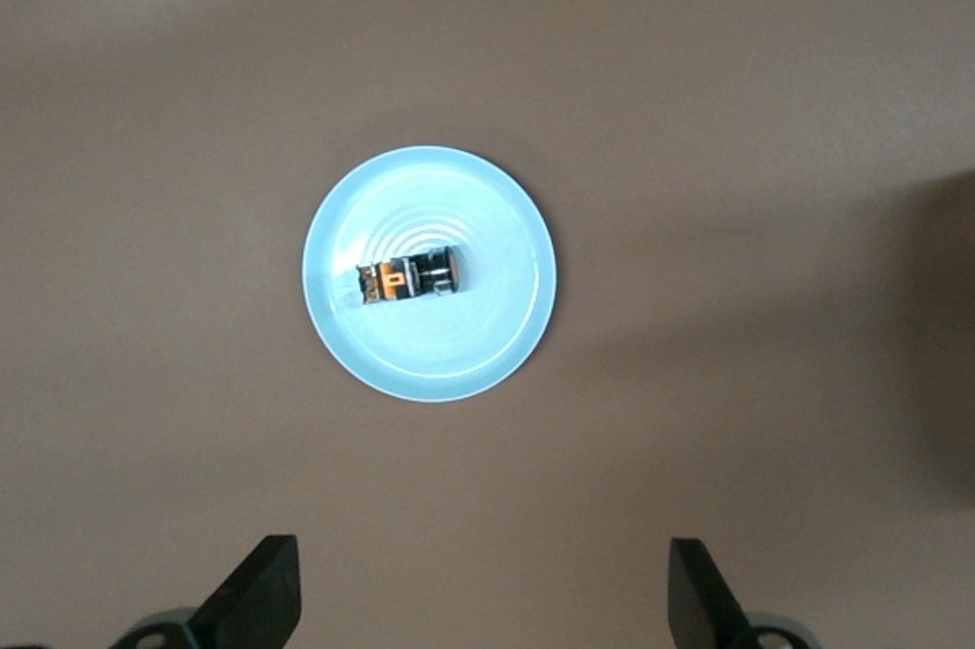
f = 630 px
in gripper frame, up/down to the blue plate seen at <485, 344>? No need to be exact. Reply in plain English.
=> 3 centimeters up relative to the gripper axis.
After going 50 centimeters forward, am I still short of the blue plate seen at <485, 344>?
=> Nope
